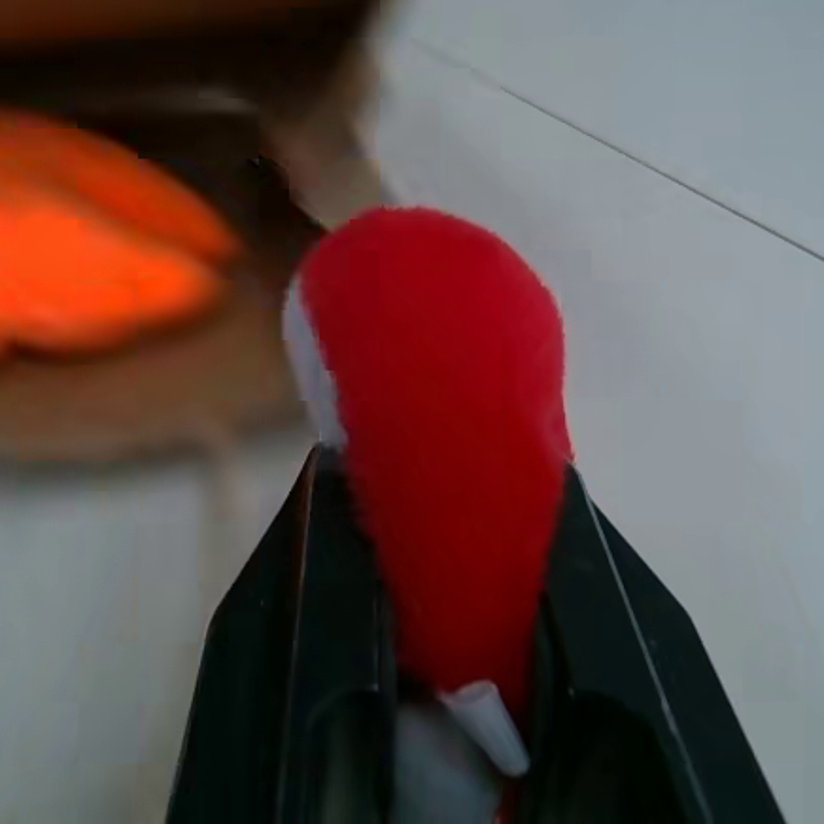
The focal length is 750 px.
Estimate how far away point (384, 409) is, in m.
0.068
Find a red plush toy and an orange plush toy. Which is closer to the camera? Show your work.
Red plush toy: pixel (437, 446), depth ≈ 6.5 cm
Orange plush toy: pixel (40, 257), depth ≈ 16.7 cm
Compare the depths: 6.5 < 16.7
Closer to the camera: red plush toy
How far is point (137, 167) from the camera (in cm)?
19.1
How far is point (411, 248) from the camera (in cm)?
7.7
